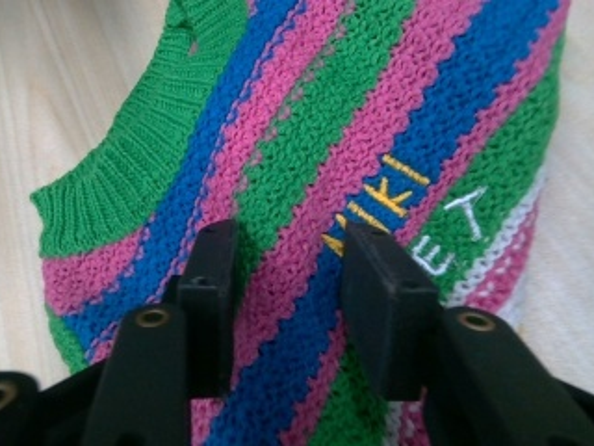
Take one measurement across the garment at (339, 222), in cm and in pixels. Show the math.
True span ≈ 14.2 cm
Edges: (43, 222), (533, 222)
Apparent span = 533 - 43 = 490 px
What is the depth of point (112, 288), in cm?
11.5
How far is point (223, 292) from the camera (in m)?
0.070
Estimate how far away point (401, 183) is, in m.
0.094
